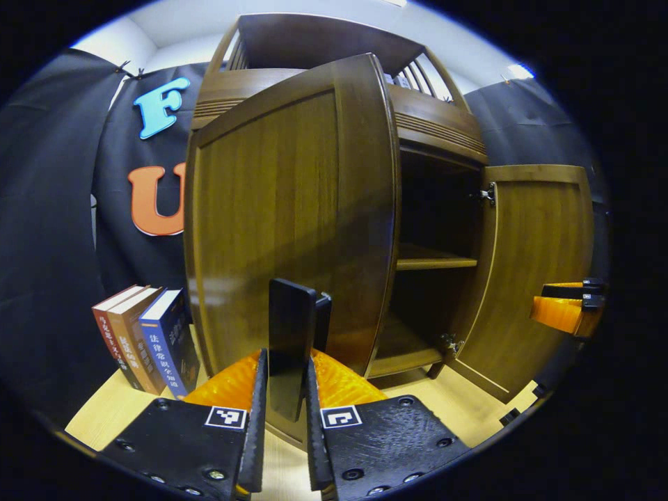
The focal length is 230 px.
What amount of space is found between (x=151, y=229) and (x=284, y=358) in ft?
2.426

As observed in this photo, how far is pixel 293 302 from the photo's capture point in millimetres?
112

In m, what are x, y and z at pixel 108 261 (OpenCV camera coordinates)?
(-0.811, 0.047, 0.496)

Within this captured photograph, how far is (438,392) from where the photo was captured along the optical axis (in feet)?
1.312

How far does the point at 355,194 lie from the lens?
0.132m

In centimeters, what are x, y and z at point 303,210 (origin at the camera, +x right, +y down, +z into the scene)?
(-2.1, -3.2, 15.5)

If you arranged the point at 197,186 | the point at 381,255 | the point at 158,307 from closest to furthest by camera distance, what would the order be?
the point at 381,255 < the point at 197,186 < the point at 158,307

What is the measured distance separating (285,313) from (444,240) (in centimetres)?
51.6

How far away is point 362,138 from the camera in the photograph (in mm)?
123

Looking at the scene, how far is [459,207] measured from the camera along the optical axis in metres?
0.458

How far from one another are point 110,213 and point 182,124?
45.1 centimetres

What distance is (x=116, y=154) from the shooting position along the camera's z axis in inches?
16.77

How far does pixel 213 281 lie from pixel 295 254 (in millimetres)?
149

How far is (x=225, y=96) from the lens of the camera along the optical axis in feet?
0.734

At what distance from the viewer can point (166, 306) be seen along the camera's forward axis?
0.308 meters

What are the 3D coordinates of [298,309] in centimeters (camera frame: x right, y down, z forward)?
(-1.7, 3.5, 11.0)

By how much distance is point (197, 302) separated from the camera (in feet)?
0.893

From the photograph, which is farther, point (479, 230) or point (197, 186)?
point (479, 230)

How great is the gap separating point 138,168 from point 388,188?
0.837 m

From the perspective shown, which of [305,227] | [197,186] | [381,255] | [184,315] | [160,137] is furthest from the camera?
[160,137]

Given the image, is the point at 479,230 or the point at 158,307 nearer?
the point at 158,307

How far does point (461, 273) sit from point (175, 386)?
26.94 inches
